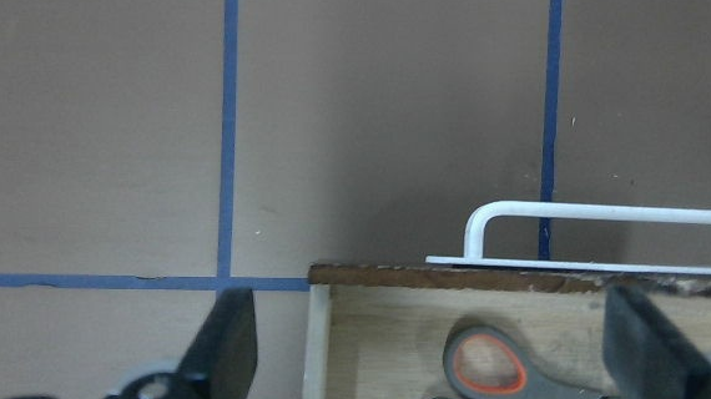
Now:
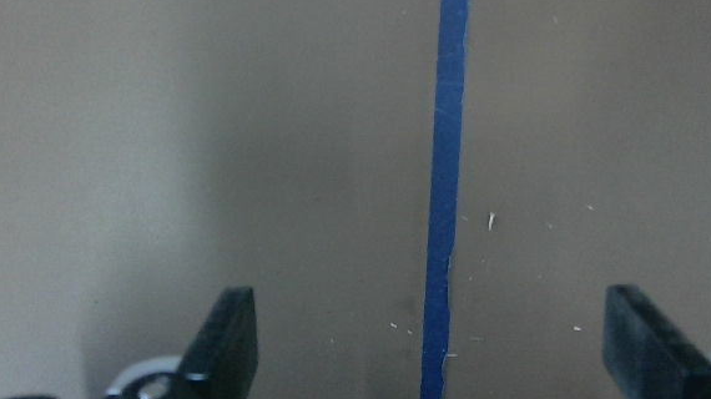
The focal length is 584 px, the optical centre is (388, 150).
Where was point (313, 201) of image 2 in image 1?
[488, 111]
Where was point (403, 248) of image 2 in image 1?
[531, 135]
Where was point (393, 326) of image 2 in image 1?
[524, 175]
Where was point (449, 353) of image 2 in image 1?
[555, 191]
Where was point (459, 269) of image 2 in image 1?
[558, 146]
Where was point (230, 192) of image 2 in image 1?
[448, 107]
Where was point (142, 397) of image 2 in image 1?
on the gripper
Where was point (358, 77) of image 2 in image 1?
[511, 52]
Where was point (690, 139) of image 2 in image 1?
[662, 82]
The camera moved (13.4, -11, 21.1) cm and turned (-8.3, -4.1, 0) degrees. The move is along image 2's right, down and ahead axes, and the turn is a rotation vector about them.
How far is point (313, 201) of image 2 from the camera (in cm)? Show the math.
In image 1: (488, 111)
Lens distortion: small
With the camera's turn undone = (488, 111) rotated by (8.3, 4.1, 0) degrees = (534, 23)
Parallax in x = 534 - 313 = 221 px
Pixels from centre = 534 - 388 = 146 px
Depth = (focal length × move right - pixels from centre × move ahead) / parallax = (584 × 13.4 - 146 × 21.1) / 221 = (7825.6 - 3080.6) / 221 = 4745 / 221 = 21.5 cm
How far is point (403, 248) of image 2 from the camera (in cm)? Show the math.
In image 1: (531, 135)
Lens distortion: small
With the camera's turn undone = (531, 135) rotated by (8.3, 4.1, 0) degrees = (579, 48)
Parallax in y = 48 - 248 = -200 px
Pixels from centre = 48 - 150 = -102 px
Depth = (focal length × move down - pixels from centre × move ahead) / parallax = (584 × (-11) - (-102) × 21.1) / (-200) = (-6424 - (-2152.2)) / (-200) = -4271.8 / (-200) = 21.4 cm
